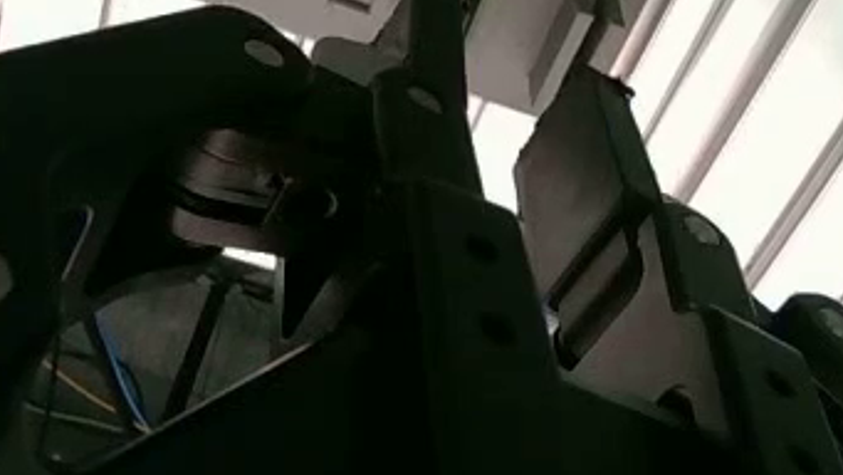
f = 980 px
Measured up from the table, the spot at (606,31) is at 24 millimeters.
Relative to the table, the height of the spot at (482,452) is 228 millimeters.
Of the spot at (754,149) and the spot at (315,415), the spot at (315,415) is higher.
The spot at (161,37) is 181 millimeters above the table.
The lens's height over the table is 276 millimeters.
